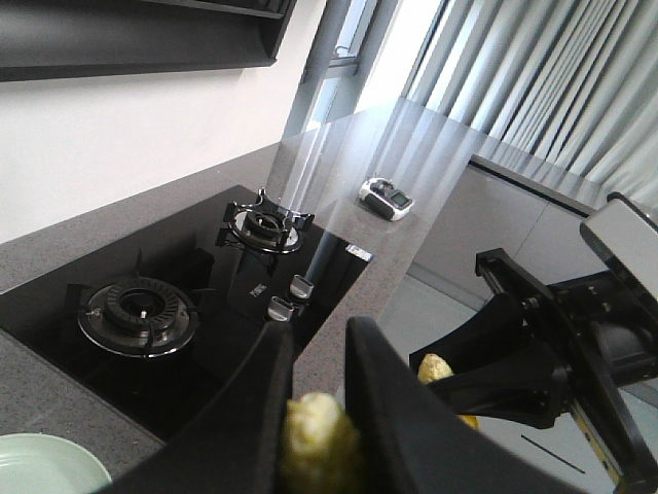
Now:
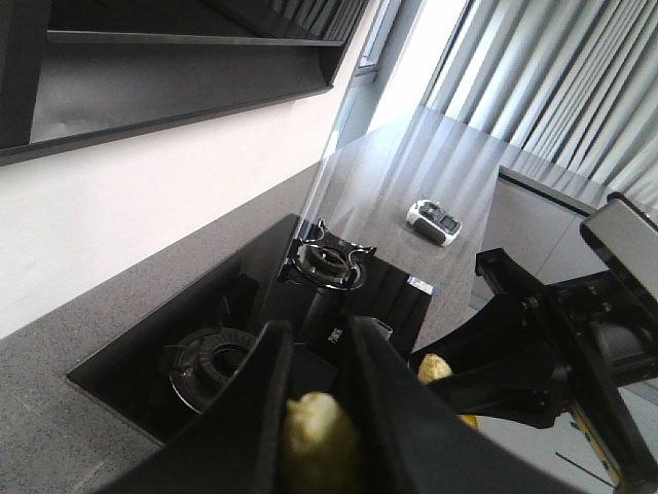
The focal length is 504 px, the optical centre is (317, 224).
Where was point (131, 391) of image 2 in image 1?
[37, 327]
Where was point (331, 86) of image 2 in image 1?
[274, 60]
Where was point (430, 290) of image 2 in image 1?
[367, 257]
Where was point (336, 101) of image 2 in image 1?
[294, 81]
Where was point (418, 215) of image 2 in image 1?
[369, 191]
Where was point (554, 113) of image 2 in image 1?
[532, 105]
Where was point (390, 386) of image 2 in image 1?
on the gripper
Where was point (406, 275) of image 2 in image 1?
[346, 243]
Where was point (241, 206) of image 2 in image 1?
[187, 176]
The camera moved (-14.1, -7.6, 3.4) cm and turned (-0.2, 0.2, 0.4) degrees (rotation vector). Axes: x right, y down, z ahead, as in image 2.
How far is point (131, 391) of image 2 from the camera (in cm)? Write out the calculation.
In image 1: (37, 327)
Lens distortion: small
Without the rotation = (37, 327) rotated by (0.2, -0.2, -0.4) degrees = (36, 327)
Parallax in x = 36 - 131 = -95 px
Pixels from centre = 36 - 317 = -281 px
Depth = (focal length × move right - pixels from centre × move ahead) / parallax = (504 × (-14.1) - (-281) × 3.4) / (-95) = (-7106.4 - (-955.4)) / (-95) = -6151 / (-95) = 64.7 cm
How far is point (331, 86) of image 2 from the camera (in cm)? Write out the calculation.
In image 1: (274, 60)
Lens distortion: small
Without the rotation = (274, 60) rotated by (0.2, -0.2, -0.4) degrees = (271, 58)
Parallax in x = 271 - 331 = -60 px
Pixels from centre = 271 - 317 = -46 px
Depth = (focal length × move right - pixels from centre × move ahead) / parallax = (504 × (-14.1) - (-46) × 3.4) / (-60) = (-7106.4 - (-156.4)) / (-60) = -6950 / (-60) = 115.8 cm
